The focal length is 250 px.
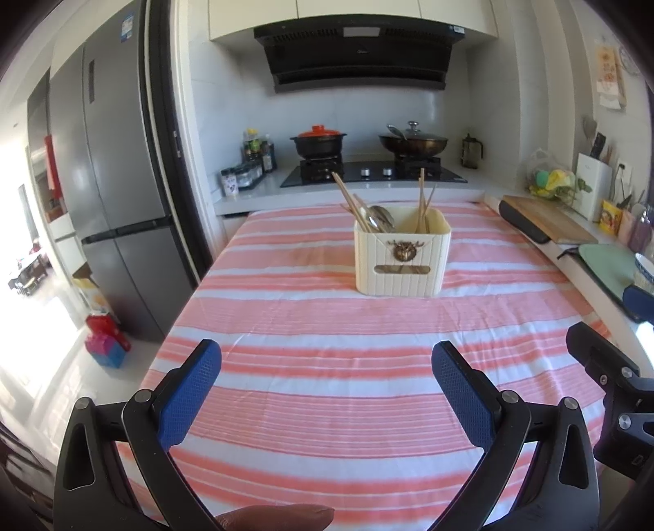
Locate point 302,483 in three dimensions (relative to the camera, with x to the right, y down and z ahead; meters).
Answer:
(-0.024, 0.225, 0.196)

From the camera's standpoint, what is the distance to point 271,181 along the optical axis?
3.455 feet

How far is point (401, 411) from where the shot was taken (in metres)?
0.261

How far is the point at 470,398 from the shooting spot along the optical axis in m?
0.067

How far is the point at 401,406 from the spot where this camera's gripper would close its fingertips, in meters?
0.212

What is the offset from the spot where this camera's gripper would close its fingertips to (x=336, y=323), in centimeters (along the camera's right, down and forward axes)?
(1.9, 5.0, 26.8)

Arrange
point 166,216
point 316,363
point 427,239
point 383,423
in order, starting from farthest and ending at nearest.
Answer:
point 166,216
point 427,239
point 316,363
point 383,423

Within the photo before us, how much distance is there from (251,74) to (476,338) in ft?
4.943

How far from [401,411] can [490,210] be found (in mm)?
790

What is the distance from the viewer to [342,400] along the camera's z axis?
0.286m

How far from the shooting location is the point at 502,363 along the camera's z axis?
0.935 feet

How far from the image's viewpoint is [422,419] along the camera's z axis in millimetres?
246

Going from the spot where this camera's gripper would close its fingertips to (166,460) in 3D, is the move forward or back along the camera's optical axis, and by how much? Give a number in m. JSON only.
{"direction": "back", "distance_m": 0.090}

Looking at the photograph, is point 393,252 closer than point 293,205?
Yes

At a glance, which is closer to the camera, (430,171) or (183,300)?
(430,171)

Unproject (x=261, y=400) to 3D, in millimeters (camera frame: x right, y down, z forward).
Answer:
(-82, 170, 290)

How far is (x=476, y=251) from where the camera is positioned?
52.8 centimetres

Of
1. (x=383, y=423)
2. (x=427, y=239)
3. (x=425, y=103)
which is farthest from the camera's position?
(x=425, y=103)

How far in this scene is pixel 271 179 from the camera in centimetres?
106.7

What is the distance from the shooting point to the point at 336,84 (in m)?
1.001

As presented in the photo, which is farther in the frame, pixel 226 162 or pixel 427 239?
pixel 226 162

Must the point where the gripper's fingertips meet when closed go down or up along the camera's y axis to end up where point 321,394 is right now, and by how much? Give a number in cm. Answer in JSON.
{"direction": "down", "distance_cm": 12.3}

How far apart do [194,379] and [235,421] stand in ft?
0.794

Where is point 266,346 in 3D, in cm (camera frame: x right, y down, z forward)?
(-9.0, 11.7, 36.9)

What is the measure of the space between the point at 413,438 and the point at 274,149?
4.607 feet

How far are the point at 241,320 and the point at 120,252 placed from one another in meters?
1.029

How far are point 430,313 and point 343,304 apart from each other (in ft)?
0.496
